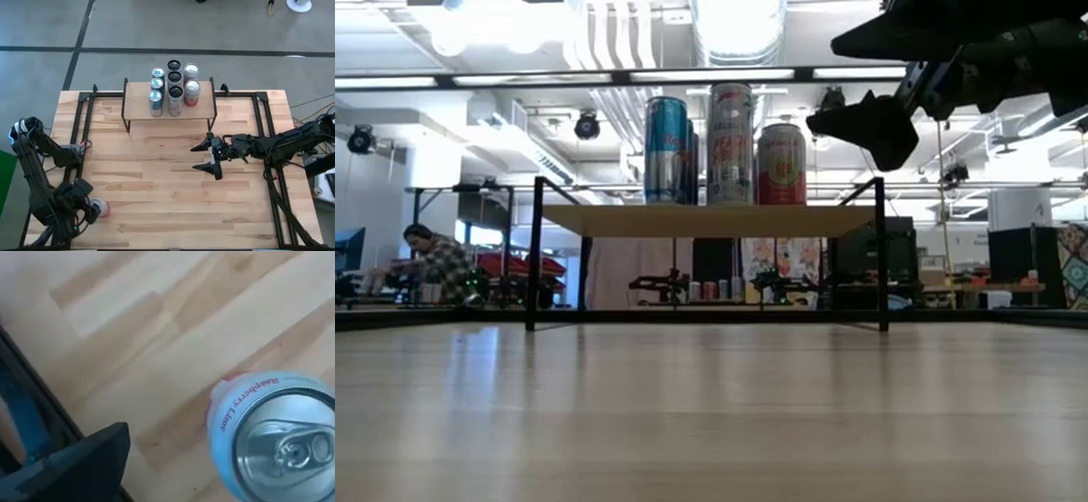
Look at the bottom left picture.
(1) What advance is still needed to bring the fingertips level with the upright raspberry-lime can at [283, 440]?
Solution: Roughly 1.2 cm
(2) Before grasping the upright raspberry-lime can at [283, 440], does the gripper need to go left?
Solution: No
